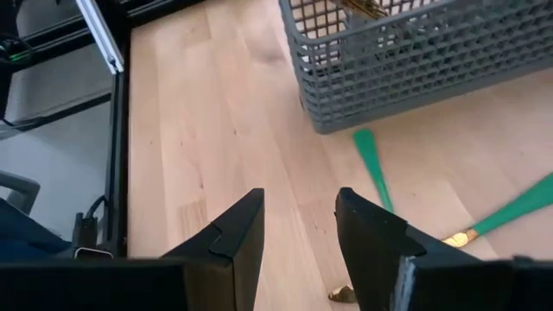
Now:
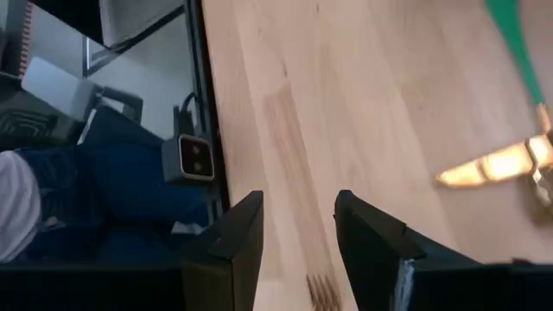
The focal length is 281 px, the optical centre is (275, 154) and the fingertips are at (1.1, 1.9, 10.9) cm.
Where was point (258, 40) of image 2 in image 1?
[180, 152]
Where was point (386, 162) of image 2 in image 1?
[289, 278]
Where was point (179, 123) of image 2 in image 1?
[80, 232]
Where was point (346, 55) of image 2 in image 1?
[256, 175]
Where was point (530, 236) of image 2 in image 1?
out of view
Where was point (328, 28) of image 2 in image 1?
[243, 150]
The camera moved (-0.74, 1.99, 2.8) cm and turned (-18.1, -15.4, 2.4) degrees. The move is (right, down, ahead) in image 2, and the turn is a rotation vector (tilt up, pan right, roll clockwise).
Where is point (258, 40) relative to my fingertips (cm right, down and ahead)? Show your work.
Same point in image 1: (180, 152)
Lens distortion: small
Corrected for the turn = (180, 152) rotated by (18.1, 15.4, -2.4) degrees = (255, 65)
Parallax in y = 65 − 40 = 25 px
Pixels from centre = 65 − 154 = -89 px
Depth = (focal length × move down − pixels from centre × move ahead) ÷ parallax = (281 × 1.99 − (-89) × 2.8) ÷ 25 = (559.19 − (-249.2)) ÷ 25 = 808.39 ÷ 25 = 32.3 cm
Right of the camera = (x − centre x) × depth ÷ focal length = (258 − 275) × 32.3 ÷ 281 = -2.0 cm
Down from the camera = (y − centre y) × depth ÷ focal length = (40 − 154) × 32.3 ÷ 281 = -13.1 cm
From the fingertips = (right, down, depth) − fingertips = (-2.0, -13.1, 32.3) − (1.1, 1.9, 10.9) = (-3.1, -15.0, 21.4) cm
Would closing now pinch that exact spot? no
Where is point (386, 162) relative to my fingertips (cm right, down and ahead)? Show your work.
Same point in image 1: (289, 278)
Lens distortion: small
Corrected for the turn = (289, 278) rotated by (18.1, 15.4, -2.4) degrees = (367, 183)
Parallax in y = 183 − 162 = 21 px
Pixels from centre = 183 − 154 = 29 px
Depth = (focal length × move down − pixels from centre × move ahead) ÷ parallax = (281 × 1.99 − 29 × 2.8) ÷ 21 = (559.19 − 81.2) ÷ 21 = 477.99 ÷ 21 = 22.8 cm
Right of the camera = (x − centre x) × depth ÷ focal length = (386 − 275) × 22.8 ÷ 281 = 9.0 cm
Down from the camera = (y − centre y) × depth ÷ focal length = (162 − 154) × 22.8 ÷ 281 = 0.6 cm
From the fingertips = (right, down, depth) − fingertips = (9.0, 0.6, 22.8) − (1.1, 1.9, 10.9) = (7.9, -1.3, 11.9) cm
Would closing now pinch that exact spot? no
